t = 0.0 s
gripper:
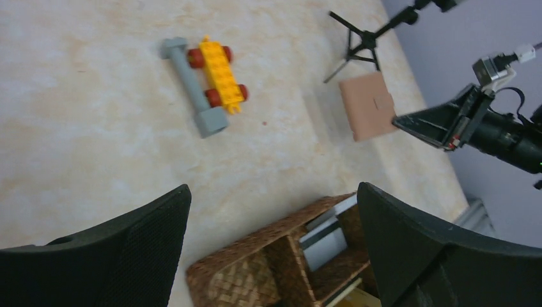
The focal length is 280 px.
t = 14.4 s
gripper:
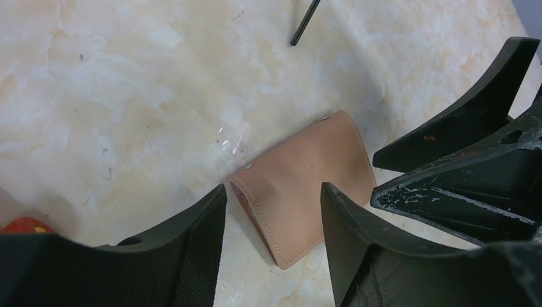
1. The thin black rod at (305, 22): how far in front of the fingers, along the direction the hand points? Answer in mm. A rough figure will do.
128 mm
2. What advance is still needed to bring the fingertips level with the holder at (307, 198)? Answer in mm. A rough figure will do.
18 mm
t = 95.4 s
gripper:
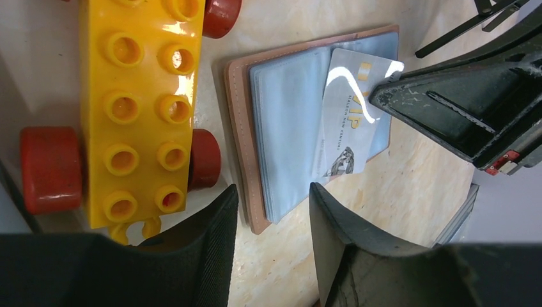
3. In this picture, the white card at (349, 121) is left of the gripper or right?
right
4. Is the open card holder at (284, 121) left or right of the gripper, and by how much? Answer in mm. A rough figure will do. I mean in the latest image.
5 mm to the right
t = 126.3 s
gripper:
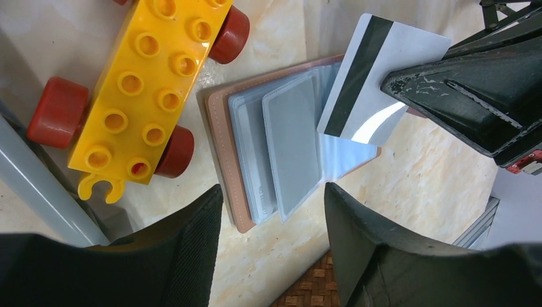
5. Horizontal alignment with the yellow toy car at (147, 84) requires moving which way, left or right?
left
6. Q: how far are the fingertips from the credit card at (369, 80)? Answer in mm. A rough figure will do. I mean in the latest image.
94 mm
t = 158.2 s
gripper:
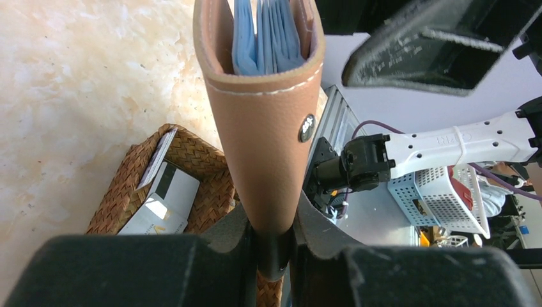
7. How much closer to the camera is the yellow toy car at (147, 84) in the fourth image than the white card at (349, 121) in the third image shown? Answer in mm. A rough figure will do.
81 mm
